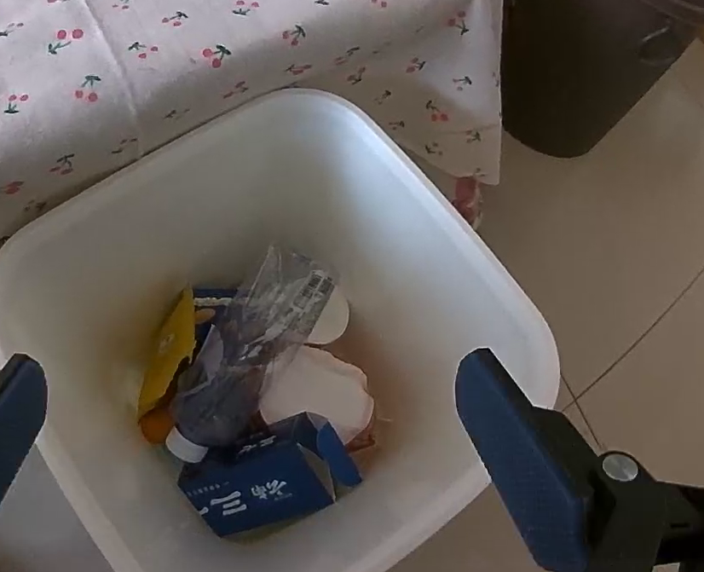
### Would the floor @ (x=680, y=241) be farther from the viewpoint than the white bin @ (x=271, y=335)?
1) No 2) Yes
2

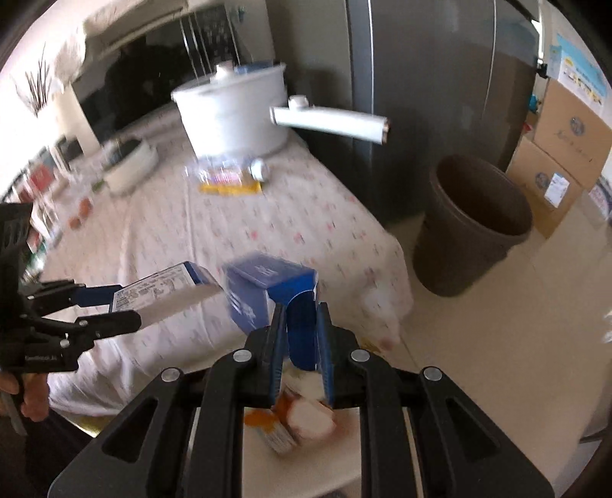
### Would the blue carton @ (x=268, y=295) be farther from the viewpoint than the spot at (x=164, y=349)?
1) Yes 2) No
2

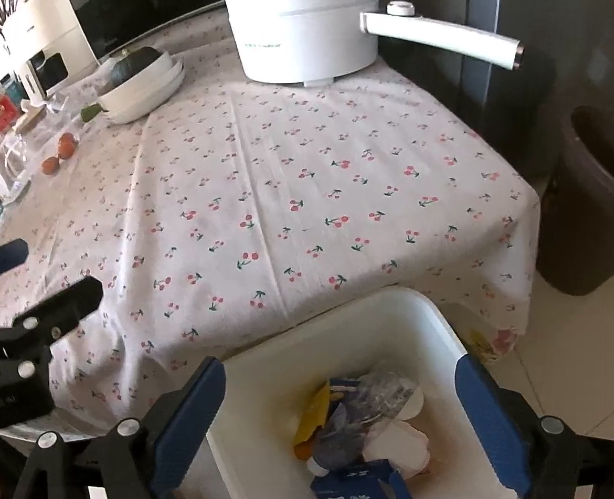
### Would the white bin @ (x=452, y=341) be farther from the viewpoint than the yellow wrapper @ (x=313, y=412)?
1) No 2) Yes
1

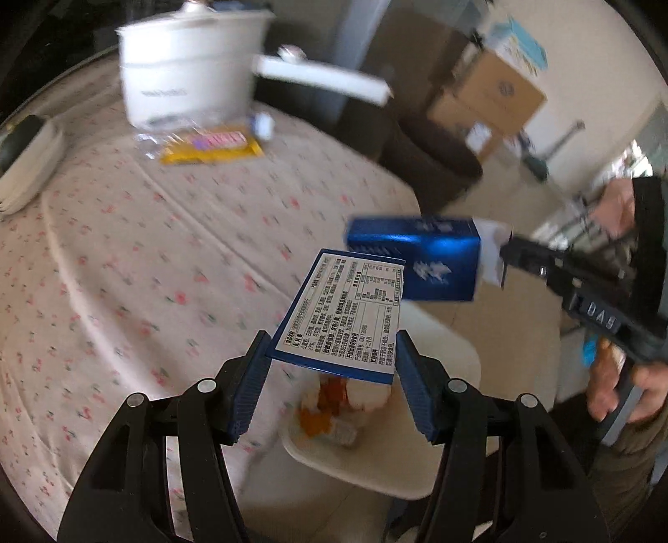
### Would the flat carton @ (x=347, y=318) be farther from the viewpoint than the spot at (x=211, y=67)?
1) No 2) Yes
1

